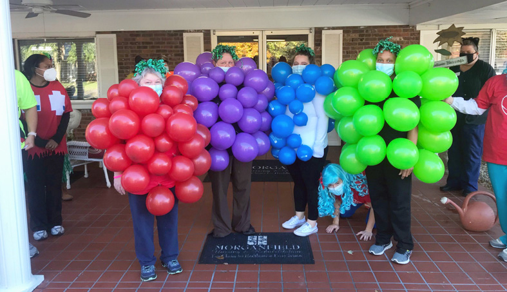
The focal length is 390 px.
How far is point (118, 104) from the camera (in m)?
2.31
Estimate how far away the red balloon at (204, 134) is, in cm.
266.2
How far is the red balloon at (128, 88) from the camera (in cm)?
237.9
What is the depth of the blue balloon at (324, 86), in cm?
302.7
